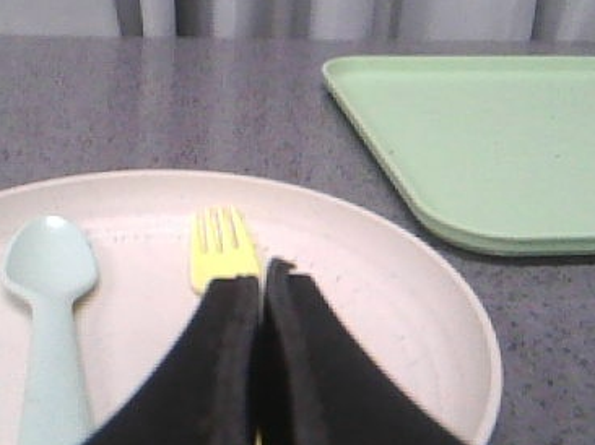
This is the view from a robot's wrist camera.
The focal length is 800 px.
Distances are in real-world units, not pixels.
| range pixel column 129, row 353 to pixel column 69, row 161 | 16.7 cm |
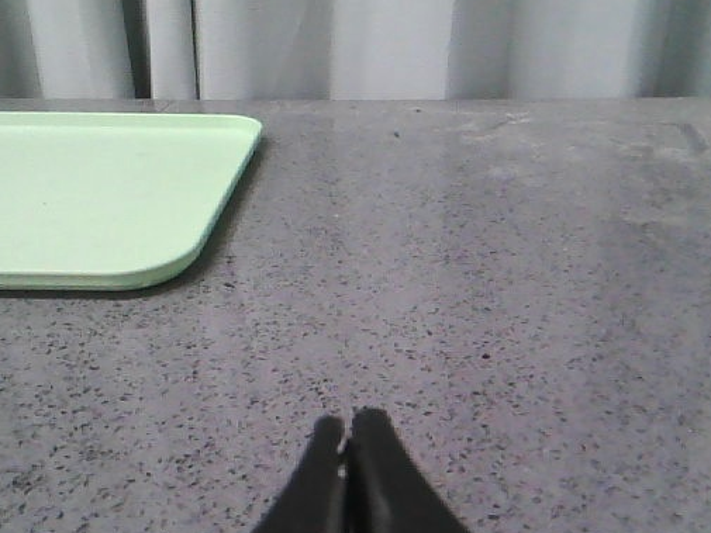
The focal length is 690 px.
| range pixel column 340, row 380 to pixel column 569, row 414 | 8.1 cm |
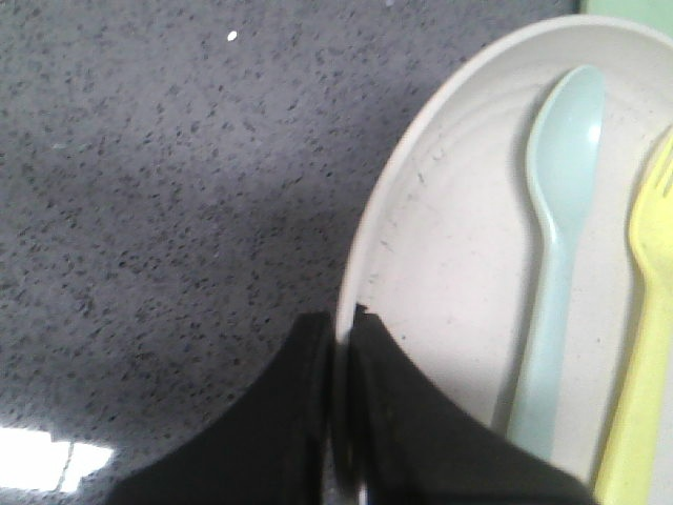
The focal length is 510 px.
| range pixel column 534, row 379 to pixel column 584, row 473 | 4.2 cm |
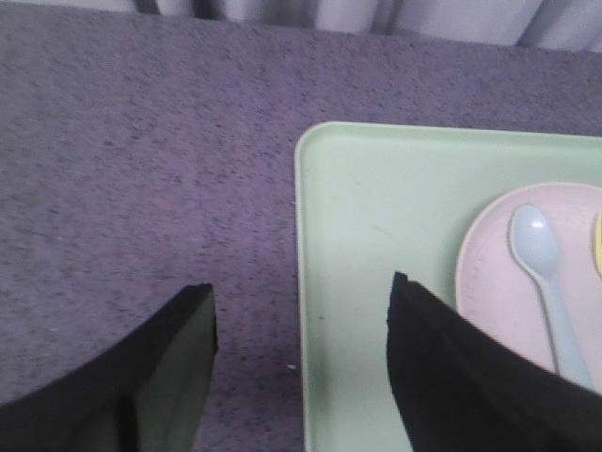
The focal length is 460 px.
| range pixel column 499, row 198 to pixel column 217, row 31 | 27.1 cm |
